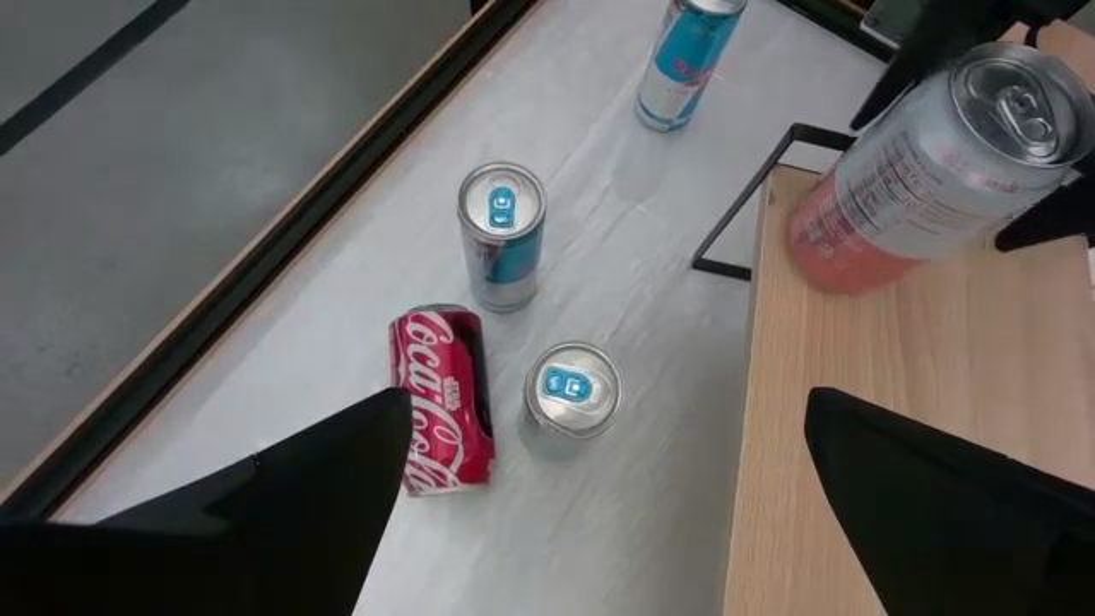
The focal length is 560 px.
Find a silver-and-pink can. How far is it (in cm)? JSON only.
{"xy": [916, 171], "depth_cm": 21.3}
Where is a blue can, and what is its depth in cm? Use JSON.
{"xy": [685, 60], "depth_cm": 42.4}
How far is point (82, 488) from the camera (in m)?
0.378
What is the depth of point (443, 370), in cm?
35.7
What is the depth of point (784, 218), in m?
0.318
